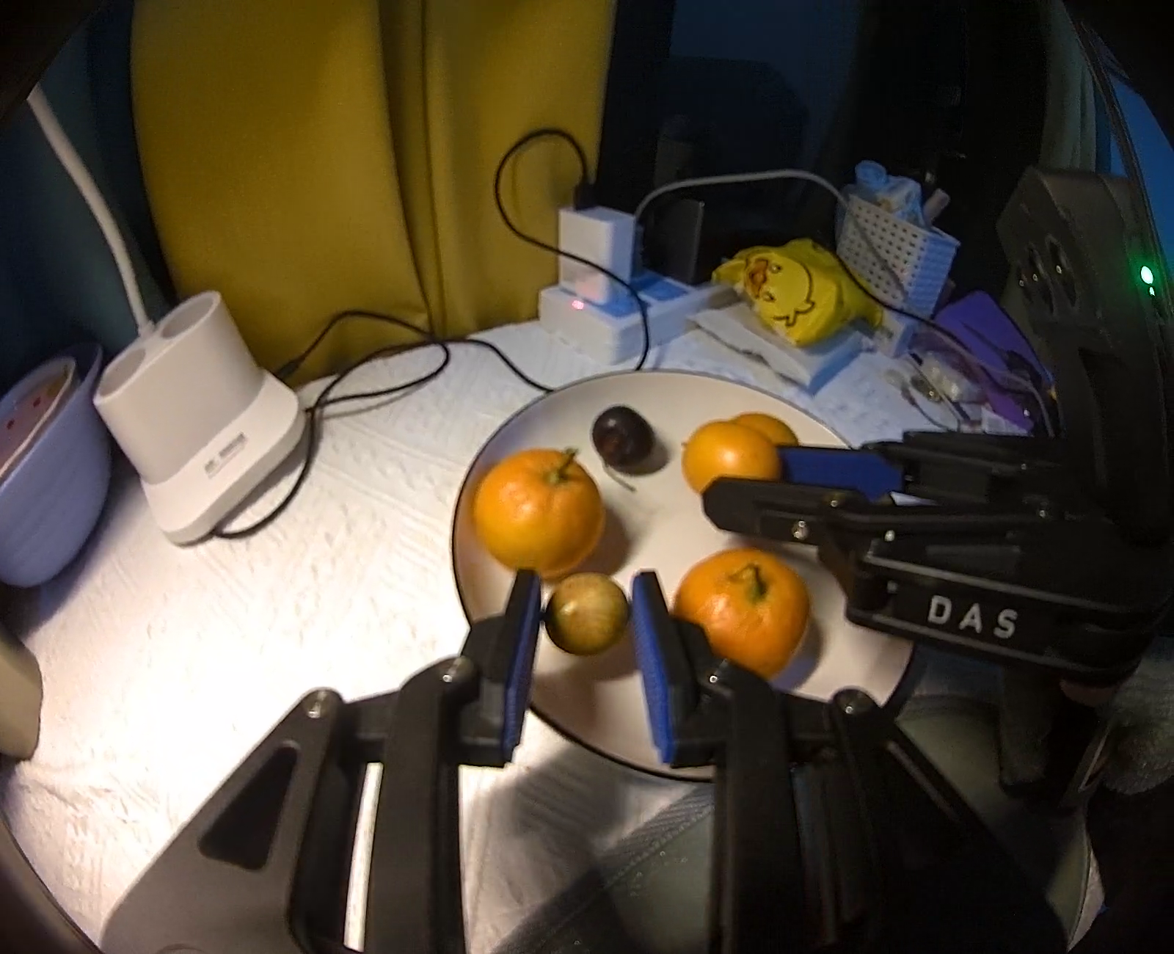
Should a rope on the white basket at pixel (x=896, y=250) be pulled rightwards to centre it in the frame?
no
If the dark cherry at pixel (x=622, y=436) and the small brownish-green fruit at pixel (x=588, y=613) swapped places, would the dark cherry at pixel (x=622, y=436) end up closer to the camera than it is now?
yes
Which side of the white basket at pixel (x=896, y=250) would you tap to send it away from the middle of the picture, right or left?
left
